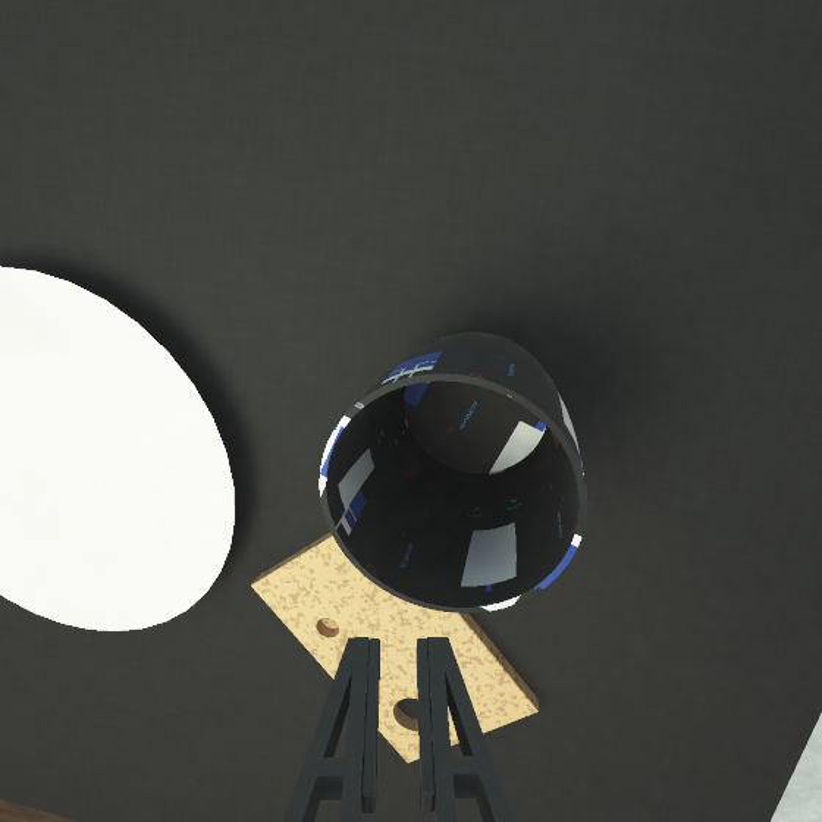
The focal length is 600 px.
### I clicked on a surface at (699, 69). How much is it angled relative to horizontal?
0 deg

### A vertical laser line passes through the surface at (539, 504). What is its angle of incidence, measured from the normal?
85 deg

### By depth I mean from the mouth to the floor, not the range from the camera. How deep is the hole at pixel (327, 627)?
7 millimetres

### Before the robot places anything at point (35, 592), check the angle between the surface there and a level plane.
15 deg

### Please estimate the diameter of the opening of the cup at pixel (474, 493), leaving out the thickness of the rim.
79 millimetres

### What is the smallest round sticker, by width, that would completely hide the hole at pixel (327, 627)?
13 millimetres

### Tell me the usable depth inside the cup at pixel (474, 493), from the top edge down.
84 millimetres

